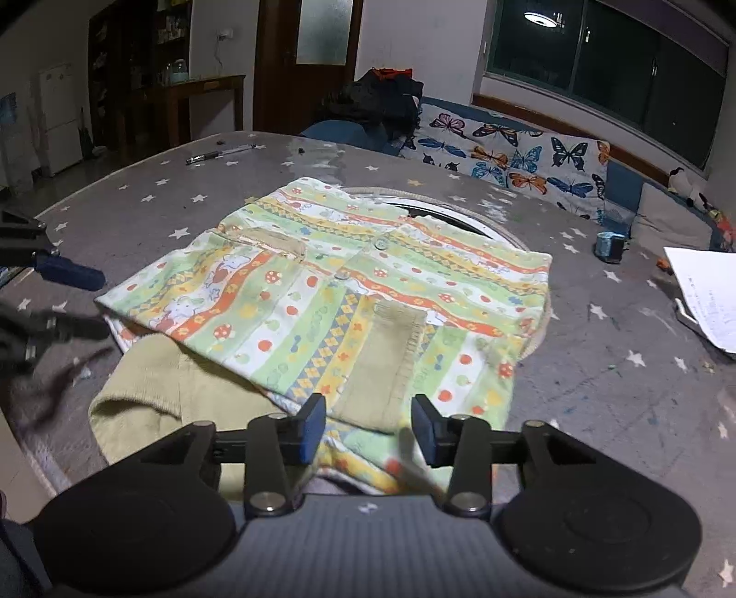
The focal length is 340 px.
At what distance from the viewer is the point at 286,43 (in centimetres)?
202.6

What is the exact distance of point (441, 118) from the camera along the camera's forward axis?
1.69 meters

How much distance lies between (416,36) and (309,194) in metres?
2.02

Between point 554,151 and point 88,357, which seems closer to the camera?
point 88,357

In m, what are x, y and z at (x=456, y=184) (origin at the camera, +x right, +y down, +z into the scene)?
(0.148, -0.223, 0.529)

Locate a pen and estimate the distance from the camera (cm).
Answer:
[221, 153], 55.1 cm

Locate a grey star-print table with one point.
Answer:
(138, 216)

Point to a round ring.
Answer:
(442,209)

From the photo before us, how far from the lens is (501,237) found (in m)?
0.40

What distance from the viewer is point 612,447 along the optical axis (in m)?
0.18

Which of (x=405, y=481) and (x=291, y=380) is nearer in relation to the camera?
(x=405, y=481)

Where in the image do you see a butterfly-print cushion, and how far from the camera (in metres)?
[515,157], 1.601 metres

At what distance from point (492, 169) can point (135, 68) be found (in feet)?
12.94

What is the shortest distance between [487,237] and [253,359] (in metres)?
0.33

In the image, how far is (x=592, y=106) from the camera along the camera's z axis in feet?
6.09

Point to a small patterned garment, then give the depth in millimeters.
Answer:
(350, 295), 241 millimeters

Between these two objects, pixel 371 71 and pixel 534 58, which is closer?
pixel 371 71

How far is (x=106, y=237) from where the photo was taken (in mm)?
308

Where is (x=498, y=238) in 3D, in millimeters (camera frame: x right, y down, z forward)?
(164, -100, 400)

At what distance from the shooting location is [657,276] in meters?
0.41

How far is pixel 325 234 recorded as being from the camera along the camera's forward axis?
1.139 feet

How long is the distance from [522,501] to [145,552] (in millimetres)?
65
